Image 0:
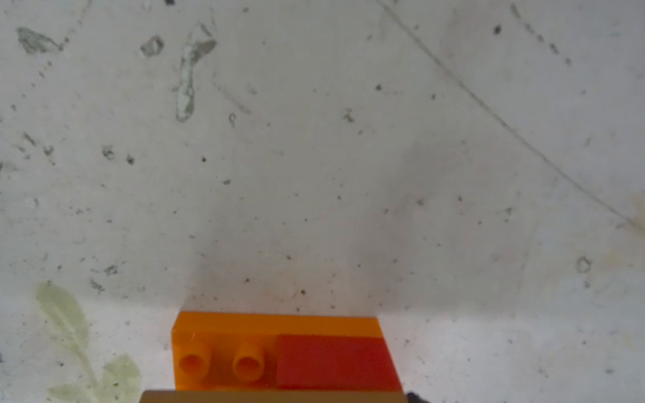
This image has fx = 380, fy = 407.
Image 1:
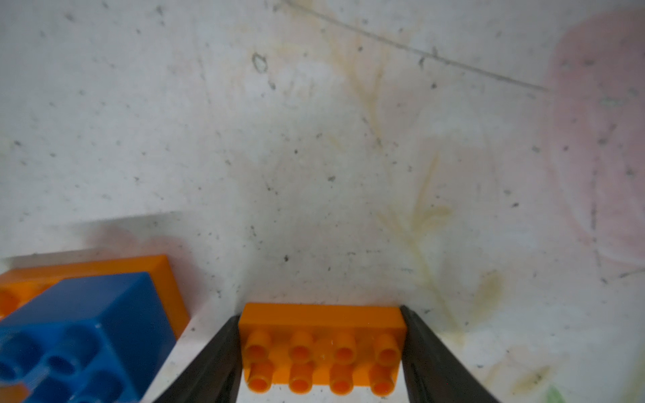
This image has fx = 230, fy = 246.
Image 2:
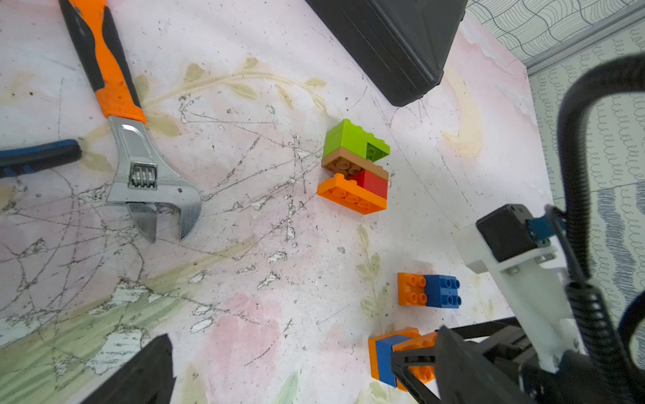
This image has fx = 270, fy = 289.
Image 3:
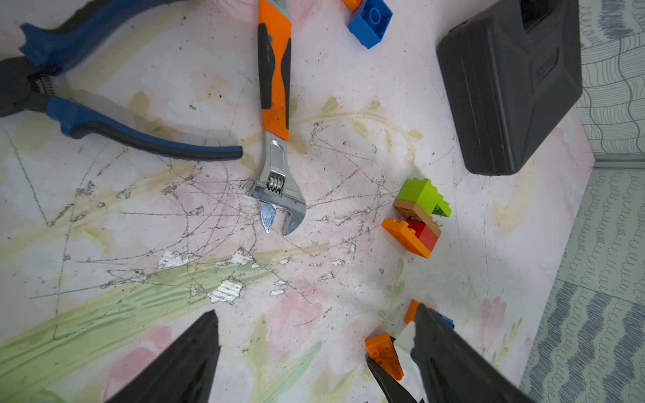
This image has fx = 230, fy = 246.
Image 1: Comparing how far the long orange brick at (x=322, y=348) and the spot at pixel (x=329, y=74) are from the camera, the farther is the long orange brick at (x=322, y=348).
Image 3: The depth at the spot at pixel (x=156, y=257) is 6.9 in.
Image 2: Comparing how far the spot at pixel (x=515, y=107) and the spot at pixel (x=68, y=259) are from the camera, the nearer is the spot at pixel (x=68, y=259).
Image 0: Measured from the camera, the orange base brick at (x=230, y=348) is 4.4 in away.
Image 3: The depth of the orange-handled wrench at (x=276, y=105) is 7.5 in.
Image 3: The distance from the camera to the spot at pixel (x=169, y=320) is 7.2 in.
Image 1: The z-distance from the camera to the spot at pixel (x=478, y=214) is 3.2 in.
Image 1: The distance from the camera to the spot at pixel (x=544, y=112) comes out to 2.7 in.
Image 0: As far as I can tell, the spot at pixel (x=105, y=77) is 3.8 in from the camera.
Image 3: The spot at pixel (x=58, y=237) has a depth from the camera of 5.9 in.
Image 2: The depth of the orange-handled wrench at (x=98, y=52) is 6.7 in.
